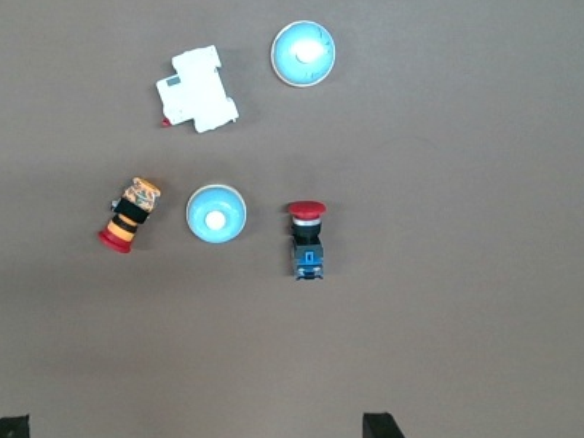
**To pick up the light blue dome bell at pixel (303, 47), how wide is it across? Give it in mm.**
61 millimeters

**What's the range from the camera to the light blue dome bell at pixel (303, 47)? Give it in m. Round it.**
0.53 meters

